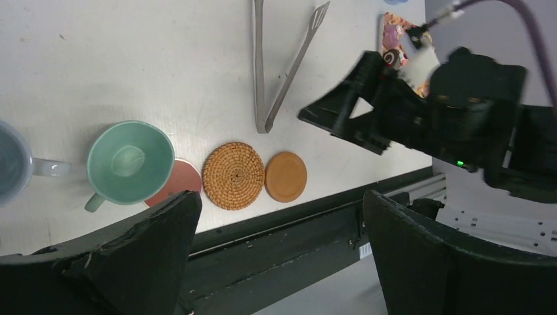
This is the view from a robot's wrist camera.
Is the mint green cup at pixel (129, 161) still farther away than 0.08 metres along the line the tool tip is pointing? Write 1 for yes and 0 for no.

1

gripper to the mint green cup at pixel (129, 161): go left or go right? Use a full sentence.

Aligning the TCP with the mint green cup at pixel (129, 161) requires a shift to the left.

